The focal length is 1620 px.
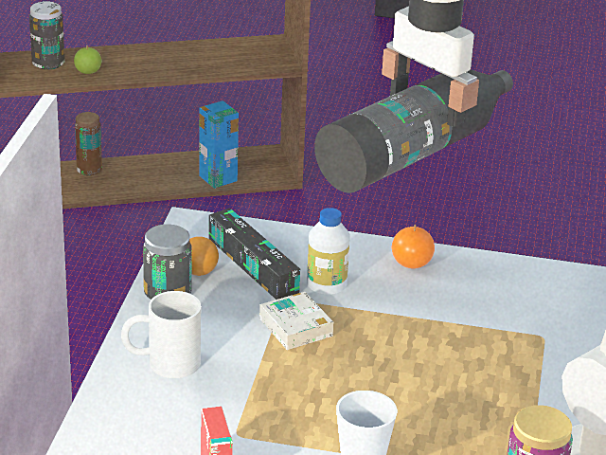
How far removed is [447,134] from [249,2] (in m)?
2.886

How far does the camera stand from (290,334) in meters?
2.197

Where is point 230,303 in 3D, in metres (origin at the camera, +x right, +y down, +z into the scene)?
(-0.103, 0.108, 2.296)

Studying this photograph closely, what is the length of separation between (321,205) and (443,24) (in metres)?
1.951

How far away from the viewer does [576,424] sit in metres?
2.099

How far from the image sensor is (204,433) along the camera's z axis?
1.963 metres

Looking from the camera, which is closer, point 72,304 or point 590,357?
point 590,357

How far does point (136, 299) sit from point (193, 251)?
0.106m

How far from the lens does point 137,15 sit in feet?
15.526

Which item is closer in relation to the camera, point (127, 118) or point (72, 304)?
point (72, 304)

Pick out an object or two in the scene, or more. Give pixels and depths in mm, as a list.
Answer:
- ball (204, 255): 2317 mm
- mug (169, 334): 2110 mm

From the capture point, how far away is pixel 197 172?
3969 mm

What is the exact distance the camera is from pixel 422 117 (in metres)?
1.995

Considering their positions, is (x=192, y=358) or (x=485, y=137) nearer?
(x=192, y=358)

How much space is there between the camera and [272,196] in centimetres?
391.2

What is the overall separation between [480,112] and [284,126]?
1995mm

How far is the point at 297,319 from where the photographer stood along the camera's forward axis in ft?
7.301

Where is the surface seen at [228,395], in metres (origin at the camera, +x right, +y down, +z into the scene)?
(-0.097, 0.220, 2.122)
